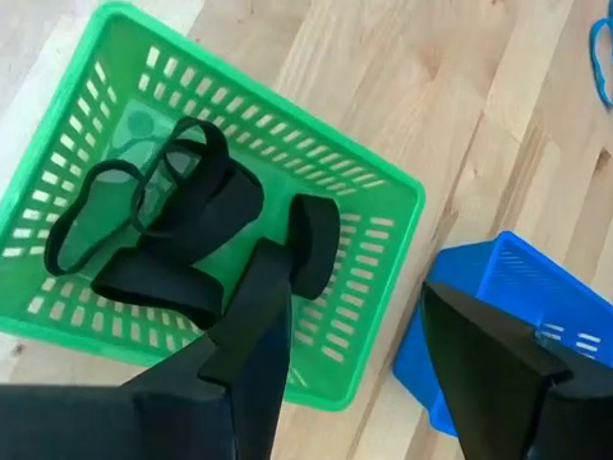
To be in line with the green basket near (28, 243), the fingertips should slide 0.114 m to the left.
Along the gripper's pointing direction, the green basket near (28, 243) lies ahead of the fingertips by 0.040 m.
